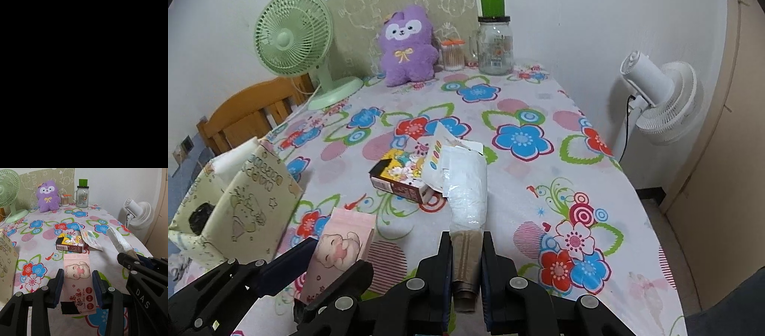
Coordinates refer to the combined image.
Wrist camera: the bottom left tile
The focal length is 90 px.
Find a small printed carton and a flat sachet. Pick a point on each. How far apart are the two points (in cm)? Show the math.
Small printed carton: at (70, 243), depth ≈ 22.8 cm
Flat sachet: at (91, 238), depth ≈ 24.2 cm
Gap across the image ≈ 5.6 cm
Depth gap = 24.2 - 22.8 = 1.4 cm
Distance = √(gap across the image² + depth gap²) = √(5.6² + 1.4²) = 5.8 cm
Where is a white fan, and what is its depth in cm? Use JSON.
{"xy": [139, 214], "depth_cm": 56.8}
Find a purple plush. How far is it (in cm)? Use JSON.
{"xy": [48, 196], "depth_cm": 43.0}
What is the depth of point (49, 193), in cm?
43.0
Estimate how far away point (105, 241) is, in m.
0.274
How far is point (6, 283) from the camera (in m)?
0.126
